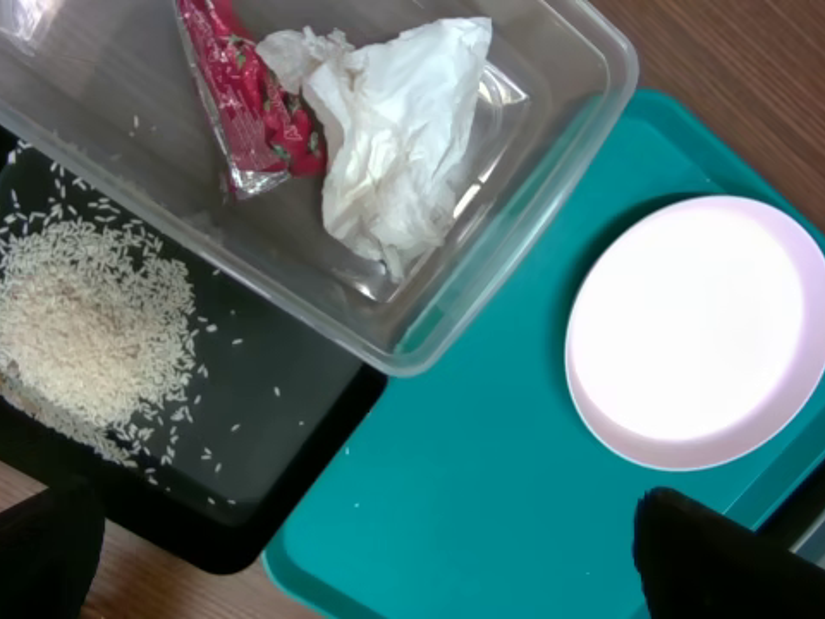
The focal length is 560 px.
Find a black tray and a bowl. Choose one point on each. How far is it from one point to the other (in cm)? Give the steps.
Black tray: at (219, 539), depth ≈ 38.6 cm
Bowl: at (703, 310), depth ≈ 38.1 cm
Difference across the image ≈ 37.0 cm
Depth difference = 38.6 - 38.1 = 0.5 cm
Total distance = √(difference across the image² + depth difference²) = √(37.0² + 0.5²) = 37.0 cm
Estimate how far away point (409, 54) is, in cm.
28.8
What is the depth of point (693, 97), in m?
0.35
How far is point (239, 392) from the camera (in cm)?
37.4
